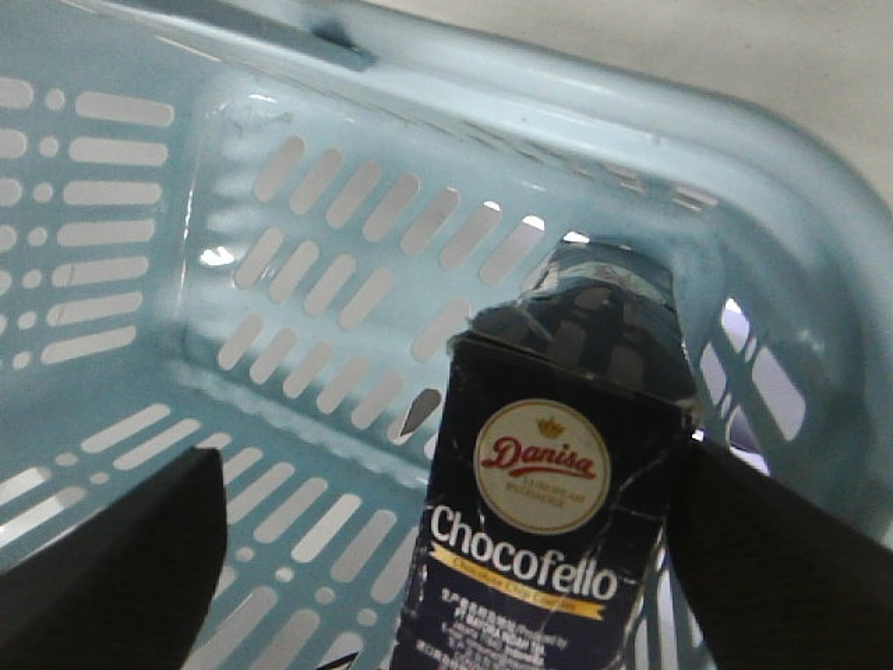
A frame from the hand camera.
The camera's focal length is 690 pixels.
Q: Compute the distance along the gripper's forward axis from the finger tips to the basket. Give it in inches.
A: roughly 8.4 in
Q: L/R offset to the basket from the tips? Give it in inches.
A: 3.3 in left
